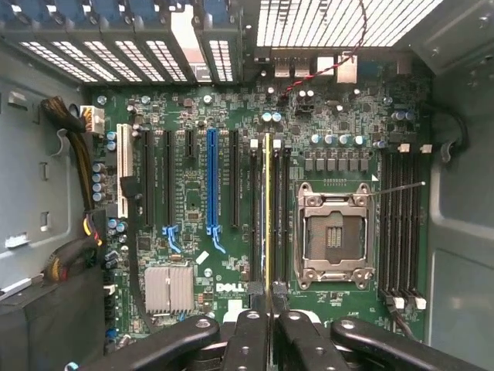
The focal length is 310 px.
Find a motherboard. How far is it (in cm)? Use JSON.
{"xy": [338, 237], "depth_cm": 28.9}
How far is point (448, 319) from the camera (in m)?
0.267
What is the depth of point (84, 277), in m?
0.241
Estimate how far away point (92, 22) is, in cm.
17.5
